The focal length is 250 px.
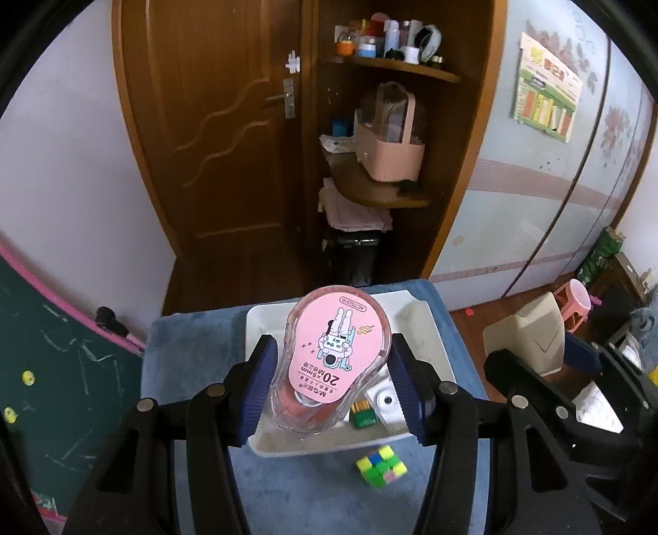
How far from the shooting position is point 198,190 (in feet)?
3.68

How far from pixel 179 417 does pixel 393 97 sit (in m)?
0.86

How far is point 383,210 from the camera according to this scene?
1048 mm

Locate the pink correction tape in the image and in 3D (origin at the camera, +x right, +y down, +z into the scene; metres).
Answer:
[335, 354], at (0.002, 0.033, 0.101)

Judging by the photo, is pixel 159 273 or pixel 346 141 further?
pixel 159 273

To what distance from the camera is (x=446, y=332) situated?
47.3 centimetres

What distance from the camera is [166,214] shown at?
3.795 ft

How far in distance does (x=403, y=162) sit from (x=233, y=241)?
41.89 inches

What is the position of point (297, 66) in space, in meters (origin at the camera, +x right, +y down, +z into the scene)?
(-0.134, -0.851, 0.769)

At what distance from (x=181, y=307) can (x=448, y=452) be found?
4.754 feet

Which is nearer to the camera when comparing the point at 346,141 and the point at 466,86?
the point at 466,86

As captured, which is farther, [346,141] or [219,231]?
[219,231]

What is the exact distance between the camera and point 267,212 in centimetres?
131.2

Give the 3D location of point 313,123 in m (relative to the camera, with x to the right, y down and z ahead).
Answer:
(-0.072, -0.672, 0.975)

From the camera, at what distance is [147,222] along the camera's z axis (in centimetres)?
103.1

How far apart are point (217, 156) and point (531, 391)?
1.28m

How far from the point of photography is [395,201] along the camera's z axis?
723mm

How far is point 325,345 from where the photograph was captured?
102 mm
